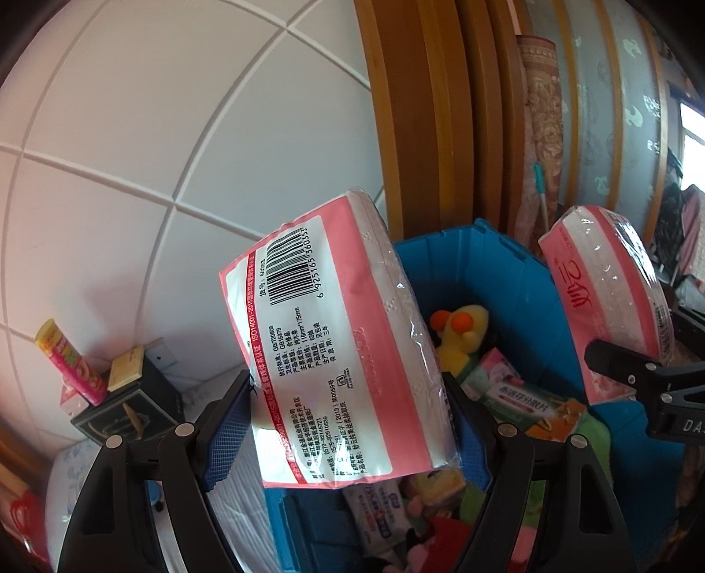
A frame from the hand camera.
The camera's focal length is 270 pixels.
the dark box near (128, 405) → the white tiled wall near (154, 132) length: 55.2 centimeters.
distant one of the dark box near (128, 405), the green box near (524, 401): The dark box.
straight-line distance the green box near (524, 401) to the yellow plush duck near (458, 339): 16.1 centimeters.
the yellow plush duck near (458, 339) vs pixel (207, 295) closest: The yellow plush duck near (458, 339).
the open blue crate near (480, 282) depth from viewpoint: 46.3 centimeters.
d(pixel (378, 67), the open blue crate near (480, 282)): 45.7 centimeters.
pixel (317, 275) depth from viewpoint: 10.1 centimeters.
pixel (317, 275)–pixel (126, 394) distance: 58.4 centimeters.
